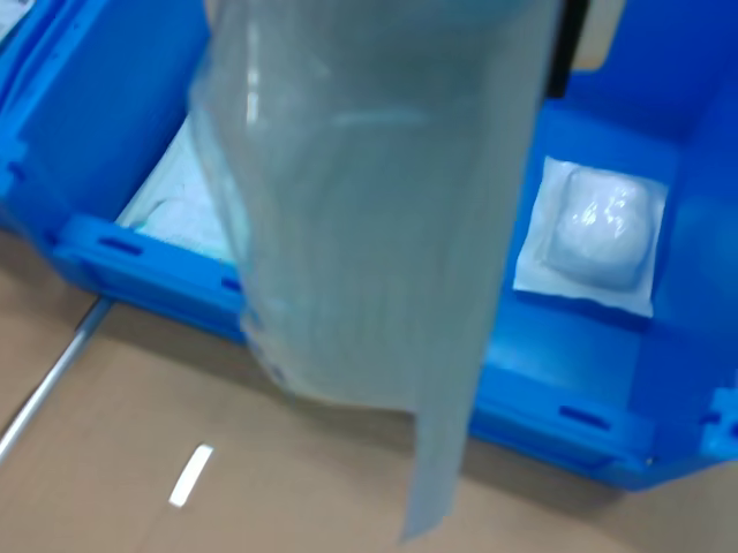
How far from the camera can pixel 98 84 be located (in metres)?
0.325

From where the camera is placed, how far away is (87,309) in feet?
1.188

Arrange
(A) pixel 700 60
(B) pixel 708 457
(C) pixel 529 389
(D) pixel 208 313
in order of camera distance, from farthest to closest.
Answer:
1. (A) pixel 700 60
2. (D) pixel 208 313
3. (C) pixel 529 389
4. (B) pixel 708 457

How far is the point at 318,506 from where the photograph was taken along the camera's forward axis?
12.63 inches

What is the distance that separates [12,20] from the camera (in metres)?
0.437

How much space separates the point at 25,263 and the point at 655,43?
1.149 feet

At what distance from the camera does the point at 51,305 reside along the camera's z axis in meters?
0.362

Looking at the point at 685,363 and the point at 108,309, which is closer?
the point at 685,363

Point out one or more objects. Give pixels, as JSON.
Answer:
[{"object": "cotton packet", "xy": [369, 219]}]

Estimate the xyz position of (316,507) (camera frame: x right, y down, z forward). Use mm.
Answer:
(-25, 104, 320)

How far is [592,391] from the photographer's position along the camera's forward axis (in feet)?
1.156

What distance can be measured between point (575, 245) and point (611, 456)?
0.116 metres

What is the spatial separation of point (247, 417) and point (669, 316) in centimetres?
20.5

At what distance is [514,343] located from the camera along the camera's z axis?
1.189 feet

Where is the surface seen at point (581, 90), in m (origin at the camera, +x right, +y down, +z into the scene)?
(0.125, -0.110, 0.427)

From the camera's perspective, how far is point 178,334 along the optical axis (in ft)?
1.178

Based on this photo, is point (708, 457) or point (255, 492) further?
point (255, 492)

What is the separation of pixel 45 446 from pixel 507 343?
0.224 meters
